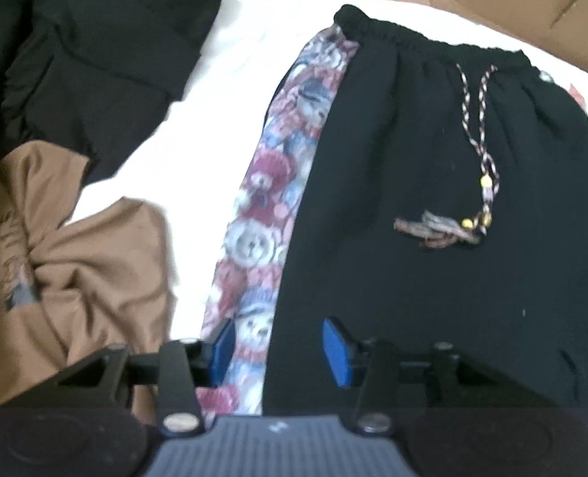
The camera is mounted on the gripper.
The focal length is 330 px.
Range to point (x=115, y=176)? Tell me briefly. The depth is 25.0 cm.
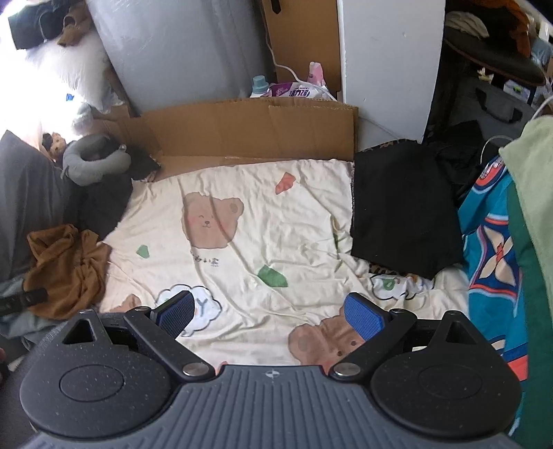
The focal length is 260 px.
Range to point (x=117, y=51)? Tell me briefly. The depth is 54.9 cm.
